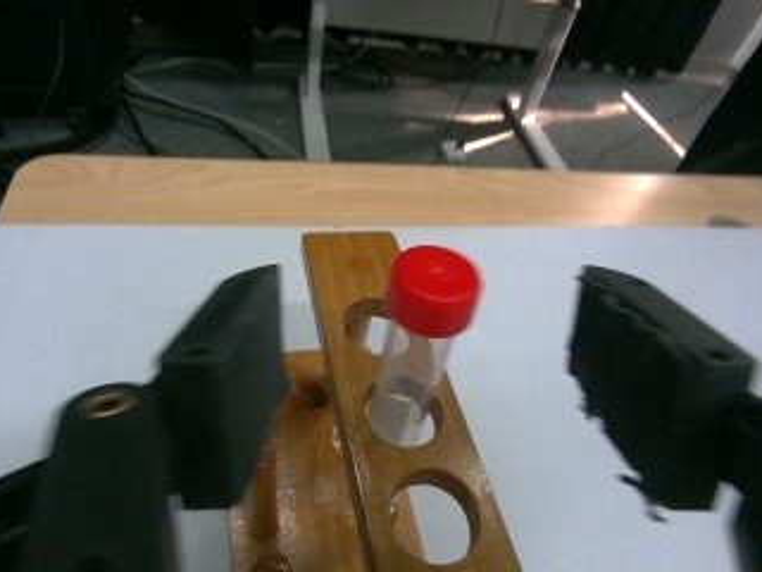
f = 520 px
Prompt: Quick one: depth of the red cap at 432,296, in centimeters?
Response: Depth: 10.9 centimeters.

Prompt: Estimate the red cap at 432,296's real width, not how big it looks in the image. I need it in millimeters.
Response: Probably around 18 millimeters.

